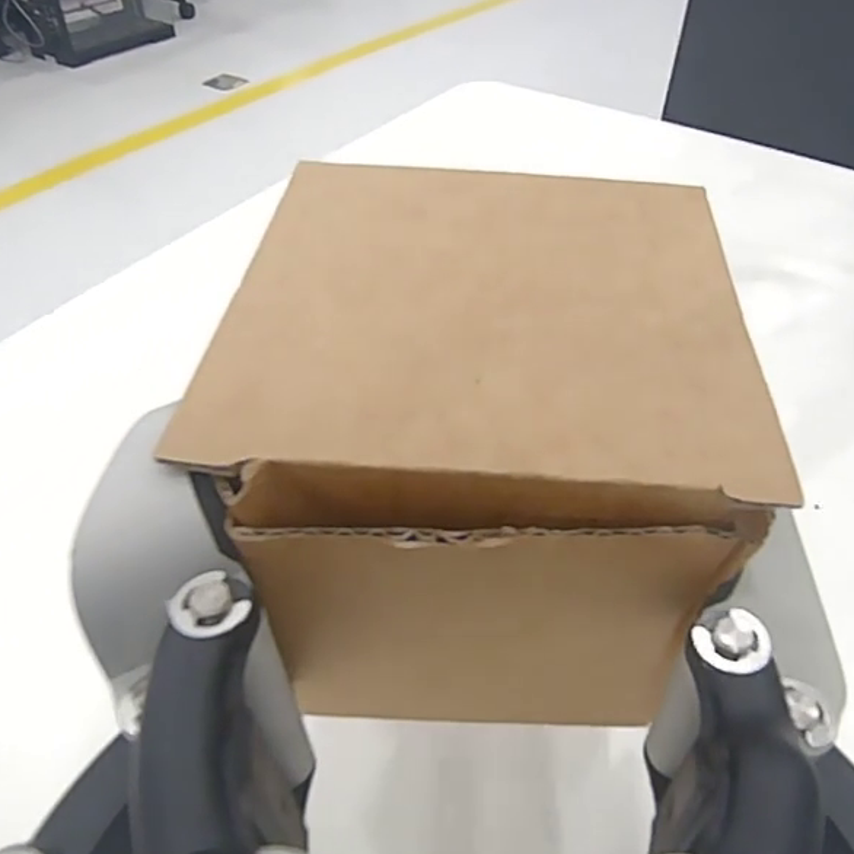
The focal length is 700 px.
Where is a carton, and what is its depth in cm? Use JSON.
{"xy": [486, 443], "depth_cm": 9.4}
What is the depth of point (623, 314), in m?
0.113
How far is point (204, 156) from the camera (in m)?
1.911
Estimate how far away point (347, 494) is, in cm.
9.6
